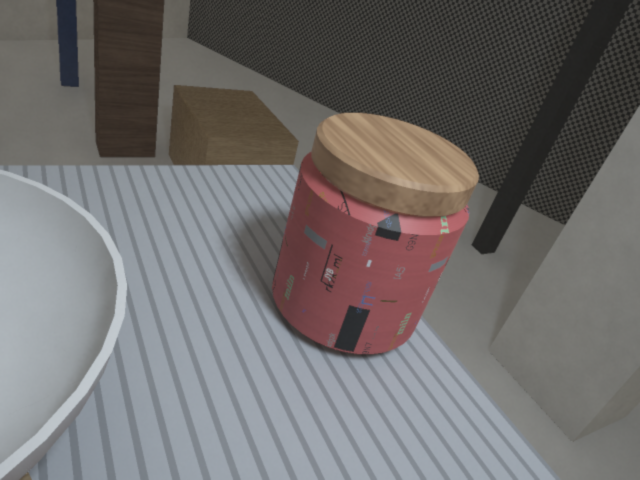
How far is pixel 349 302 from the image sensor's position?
21.4 centimetres

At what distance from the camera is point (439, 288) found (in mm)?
1594

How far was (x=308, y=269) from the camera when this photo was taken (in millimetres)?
217

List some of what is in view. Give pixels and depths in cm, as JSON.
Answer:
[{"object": "jar", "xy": [370, 231], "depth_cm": 19.3}]

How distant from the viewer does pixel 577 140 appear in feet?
6.945

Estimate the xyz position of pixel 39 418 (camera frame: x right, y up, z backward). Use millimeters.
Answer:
(-90, -57, -155)

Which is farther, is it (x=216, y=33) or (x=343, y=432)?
(x=216, y=33)

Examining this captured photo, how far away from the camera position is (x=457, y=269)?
1718 mm

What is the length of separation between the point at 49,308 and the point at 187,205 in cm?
12.9

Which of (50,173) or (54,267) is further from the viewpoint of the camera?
(50,173)

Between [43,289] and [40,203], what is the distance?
36 millimetres

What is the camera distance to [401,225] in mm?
193

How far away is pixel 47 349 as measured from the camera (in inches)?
7.17

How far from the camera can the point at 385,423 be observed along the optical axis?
209 mm

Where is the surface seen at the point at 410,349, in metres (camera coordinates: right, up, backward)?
(0.047, -0.057, -0.251)

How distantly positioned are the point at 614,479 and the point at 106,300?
4.370ft

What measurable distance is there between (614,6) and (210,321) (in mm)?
1598

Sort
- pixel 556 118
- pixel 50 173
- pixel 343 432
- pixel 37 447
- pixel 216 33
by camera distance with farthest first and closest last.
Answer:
1. pixel 216 33
2. pixel 556 118
3. pixel 50 173
4. pixel 343 432
5. pixel 37 447
